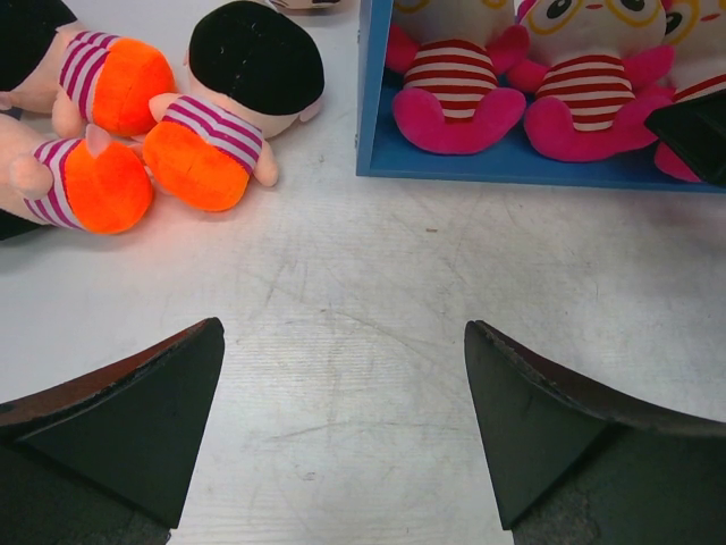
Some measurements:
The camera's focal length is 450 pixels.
If the doll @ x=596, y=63 were slid left in the camera's view with the gripper held still, would the two get closer?

yes

If this photo were flipped horizontally, which side would the doll be on, right or left?

left

Scanning the photo from left to right, which object comes up first: the peach-headed toy @ x=89, y=184 or the plush toy @ x=449, y=45?

the peach-headed toy

Starting a slow upward pan at the bottom of the picture, which would a viewer see before the other: the peach-headed toy @ x=89, y=184 or the doll?

the peach-headed toy

If the photo were rotated 90 degrees clockwise, which would be further left: the peach-headed toy @ x=89, y=184 or the doll?

the peach-headed toy

Between the peach-headed toy @ x=89, y=184 and the image centre, which has the smaller pixel x-coordinate, the centre or the object?

the object

